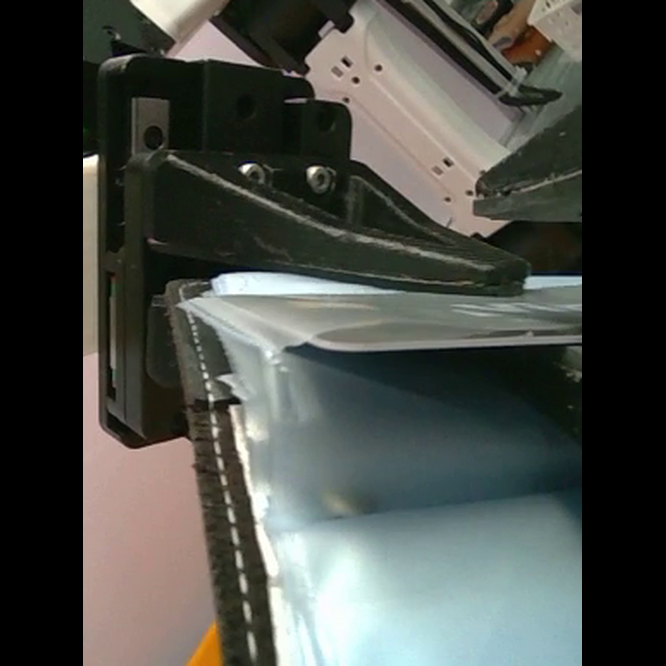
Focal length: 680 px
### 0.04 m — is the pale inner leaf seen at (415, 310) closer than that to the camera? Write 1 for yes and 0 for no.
0

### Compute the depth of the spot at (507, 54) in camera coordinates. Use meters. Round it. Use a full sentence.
The distance from the camera to the spot at (507, 54) is 0.96 m.

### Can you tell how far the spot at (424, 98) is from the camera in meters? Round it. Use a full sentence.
In this image, the depth of the spot at (424, 98) is roughly 0.48 m.

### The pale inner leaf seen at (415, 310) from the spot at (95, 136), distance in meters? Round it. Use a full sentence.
The estimated distance from the spot at (95, 136) to the pale inner leaf seen at (415, 310) is 0.19 m.

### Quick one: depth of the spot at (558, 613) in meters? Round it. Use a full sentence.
Looking through the camera, the spot at (558, 613) is about 0.07 m away.

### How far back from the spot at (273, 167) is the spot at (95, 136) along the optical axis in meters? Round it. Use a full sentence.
Relative to the camera, the spot at (95, 136) is deeper than the spot at (273, 167) by 0.09 m.

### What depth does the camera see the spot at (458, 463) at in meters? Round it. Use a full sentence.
The picture puts the spot at (458, 463) at a depth of 0.08 m.

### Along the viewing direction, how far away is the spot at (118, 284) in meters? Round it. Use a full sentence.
Measured from the camera, the spot at (118, 284) is 0.16 m away.

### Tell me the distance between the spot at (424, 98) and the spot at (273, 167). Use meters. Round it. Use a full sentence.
The Euclidean distance from the spot at (424, 98) to the spot at (273, 167) measures 0.36 m.

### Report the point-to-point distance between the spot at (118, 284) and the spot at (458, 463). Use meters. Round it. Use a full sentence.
As the crow flies, the spot at (118, 284) to the spot at (458, 463) is 0.11 m.

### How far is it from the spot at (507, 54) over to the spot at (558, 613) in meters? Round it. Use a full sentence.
The spot at (507, 54) and the spot at (558, 613) sit about 1.01 m from each other.

